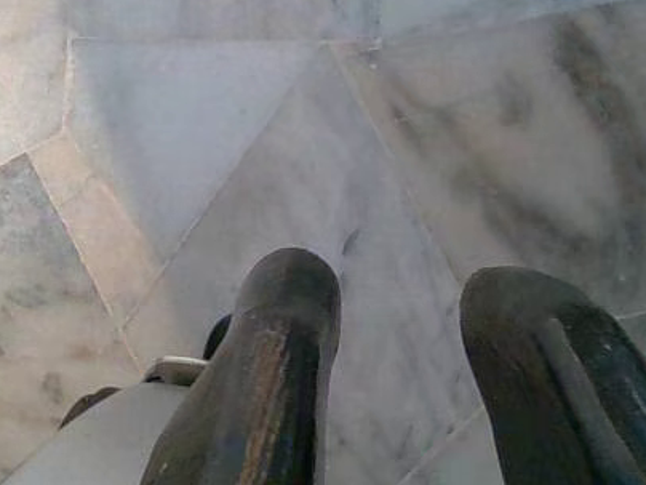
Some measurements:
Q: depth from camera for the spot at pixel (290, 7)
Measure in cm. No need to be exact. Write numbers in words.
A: Sixty-five centimetres.
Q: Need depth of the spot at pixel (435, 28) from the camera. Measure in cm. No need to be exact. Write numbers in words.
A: Sixty-six centimetres.
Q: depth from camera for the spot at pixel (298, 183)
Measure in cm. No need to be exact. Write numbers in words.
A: Sixty-five centimetres.
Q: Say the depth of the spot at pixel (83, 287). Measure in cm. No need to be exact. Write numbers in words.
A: Sixty-four centimetres.
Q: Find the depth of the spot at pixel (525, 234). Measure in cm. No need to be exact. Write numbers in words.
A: Sixty-five centimetres.
